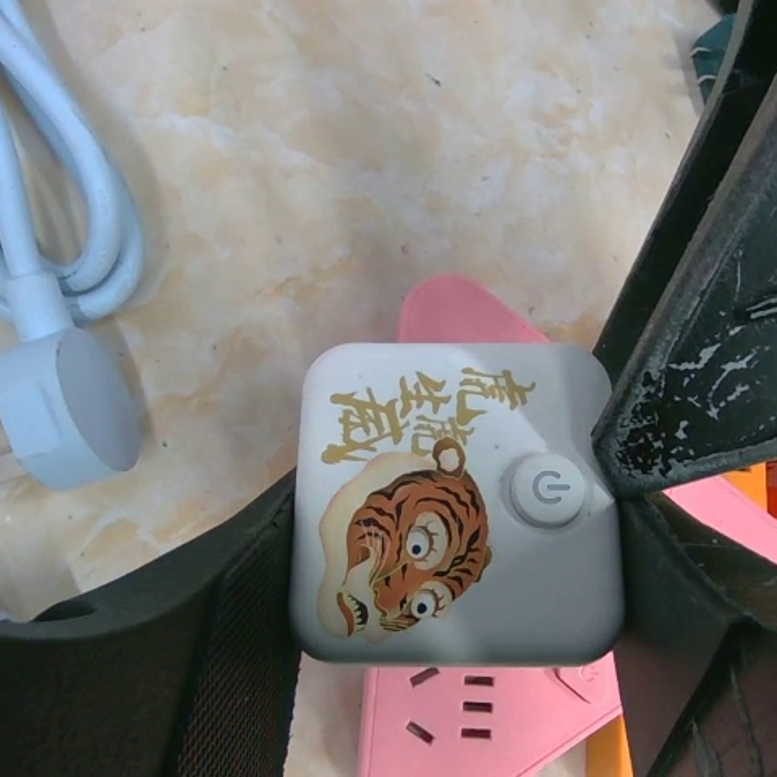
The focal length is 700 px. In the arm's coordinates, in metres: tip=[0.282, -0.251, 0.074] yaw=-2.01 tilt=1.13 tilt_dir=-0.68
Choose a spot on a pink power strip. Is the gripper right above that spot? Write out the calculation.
Pink power strip: at (454, 721)
Where the gripper would land: (463, 479)
Offset right in the image ≈ 0.018 m
Offset up in the image ≈ -0.059 m
Image right, in the arm's axes = (cos(yaw), sin(yaw)) = (cos(-2.01), sin(-2.01)) = (-0.425, -0.905)
Image up, in the arm's axes = (-sin(yaw), cos(yaw)) = (0.905, -0.425)
Move = offset right × image right + offset up × image up = 0.018 × (-0.425, -0.905) + (-0.059) × (0.905, -0.425) = (-0.061, 0.009) m
Target = tip + move = (0.282, -0.251) + (-0.061, 0.009) = (0.221, -0.242) m
Length of the move = √((-0.061)² + 0.009²) = 0.062 m
Lined up (within 0.02 m)? 0.062 ≥ 0.02, so no
